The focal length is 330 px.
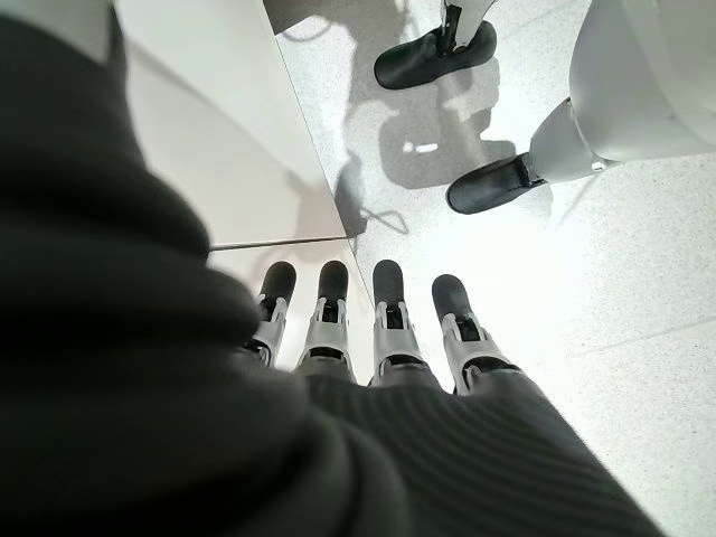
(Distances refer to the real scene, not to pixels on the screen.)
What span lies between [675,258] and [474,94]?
15.01 inches

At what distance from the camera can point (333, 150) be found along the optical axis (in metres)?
0.581

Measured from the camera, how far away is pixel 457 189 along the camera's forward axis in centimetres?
51.2

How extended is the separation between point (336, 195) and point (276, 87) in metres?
0.200

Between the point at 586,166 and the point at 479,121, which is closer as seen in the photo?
the point at 586,166

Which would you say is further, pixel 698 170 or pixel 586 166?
pixel 698 170

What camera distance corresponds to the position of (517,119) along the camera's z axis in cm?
51.0

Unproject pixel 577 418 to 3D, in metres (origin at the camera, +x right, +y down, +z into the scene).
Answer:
(0.398, 0.236, 0.527)

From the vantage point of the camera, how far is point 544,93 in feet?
1.637

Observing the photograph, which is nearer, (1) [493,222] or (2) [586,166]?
(2) [586,166]

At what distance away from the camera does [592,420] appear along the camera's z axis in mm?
523

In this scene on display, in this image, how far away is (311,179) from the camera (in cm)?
45.7

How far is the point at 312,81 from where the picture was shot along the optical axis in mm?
578

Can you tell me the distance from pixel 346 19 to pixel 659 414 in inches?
31.64

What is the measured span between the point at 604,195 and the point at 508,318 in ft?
0.749

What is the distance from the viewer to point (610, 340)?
1.662 ft

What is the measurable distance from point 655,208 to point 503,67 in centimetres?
30.4

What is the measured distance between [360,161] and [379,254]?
0.164m

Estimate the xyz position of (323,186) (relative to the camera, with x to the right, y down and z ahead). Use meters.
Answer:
(-0.008, -0.127, 0.493)

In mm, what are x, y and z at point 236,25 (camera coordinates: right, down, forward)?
(-110, -292, 391)

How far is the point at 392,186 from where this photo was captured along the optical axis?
56.3 centimetres
